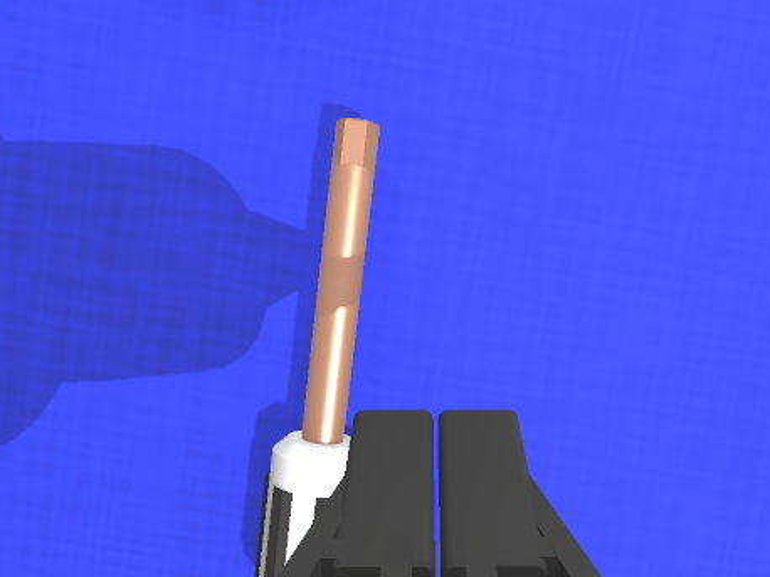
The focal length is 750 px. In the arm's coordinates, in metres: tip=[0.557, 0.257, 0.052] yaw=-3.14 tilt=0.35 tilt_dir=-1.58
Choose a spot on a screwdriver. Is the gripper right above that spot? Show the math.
Screwdriver: pixel (323, 438)
Where the gripper would land: (431, 362)
Gap right in the image ≈ -0.024 m
Gap up in the image ≈ -0.014 m
Image right, in the arm's axes = (cos(yaw), sin(yaw)) = (cos(-3.14), sin(-3.14)) = (-1.000, -0.002)
Image up, in the arm's axes = (-sin(yaw), cos(yaw)) = (0.002, -1.000)
Move = gap right * image right + gap up * image up = -0.024 * (-1.000, -0.002) + (-0.014) * (0.002, -1.000) = (0.024, 0.014) m
Target = tip + move = (0.557, 0.257) + (0.024, 0.014) = (0.581, 0.271) m
Length of the move = sqrt(0.024^2 + 0.014^2) = 0.028 m
Lined up (within 0.02 m)? 0.028 >= 0.02, so no
